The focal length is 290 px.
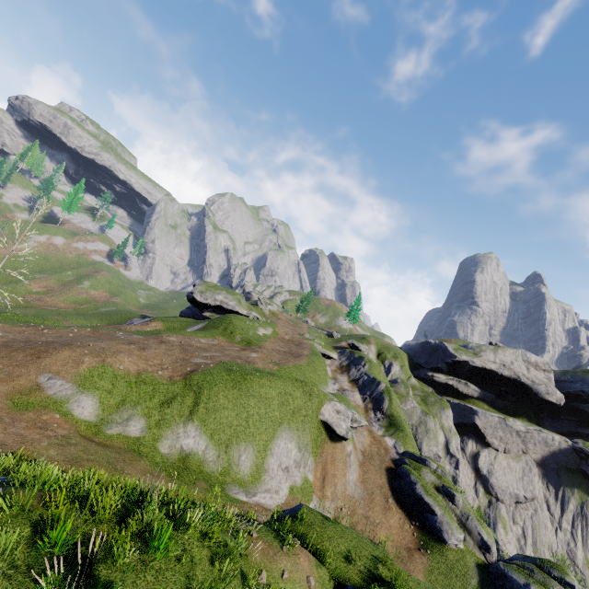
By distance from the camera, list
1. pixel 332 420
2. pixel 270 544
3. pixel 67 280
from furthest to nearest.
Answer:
pixel 67 280 > pixel 332 420 > pixel 270 544

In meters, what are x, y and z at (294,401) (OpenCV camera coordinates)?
(0.04, 8.89, 24.41)

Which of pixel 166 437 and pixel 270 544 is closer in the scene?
pixel 270 544

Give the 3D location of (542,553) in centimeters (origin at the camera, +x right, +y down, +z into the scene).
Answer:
(3553, 3711, 4219)

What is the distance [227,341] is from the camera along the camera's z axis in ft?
118

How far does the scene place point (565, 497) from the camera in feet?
152

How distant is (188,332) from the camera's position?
33.8 meters

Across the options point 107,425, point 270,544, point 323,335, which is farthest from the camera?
point 323,335

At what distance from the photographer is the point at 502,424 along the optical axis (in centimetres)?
4991

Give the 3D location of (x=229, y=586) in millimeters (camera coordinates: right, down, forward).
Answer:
(-1738, 7825, 7887)

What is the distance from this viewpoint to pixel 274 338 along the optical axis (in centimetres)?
4497

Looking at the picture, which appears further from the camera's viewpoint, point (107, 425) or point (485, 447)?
point (485, 447)

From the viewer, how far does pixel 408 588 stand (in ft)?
38.1

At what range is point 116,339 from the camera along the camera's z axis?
84.7 ft

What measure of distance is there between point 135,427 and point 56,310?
182 feet

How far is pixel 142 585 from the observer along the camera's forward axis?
6539 millimetres

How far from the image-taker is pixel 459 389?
55656 mm

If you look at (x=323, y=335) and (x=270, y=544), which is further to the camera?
(x=323, y=335)

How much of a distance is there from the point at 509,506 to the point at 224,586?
5651 cm

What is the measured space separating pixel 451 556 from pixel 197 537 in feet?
71.5

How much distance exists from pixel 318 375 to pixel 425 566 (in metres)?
18.3

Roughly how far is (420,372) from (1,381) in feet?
196

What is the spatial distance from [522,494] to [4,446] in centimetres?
6255
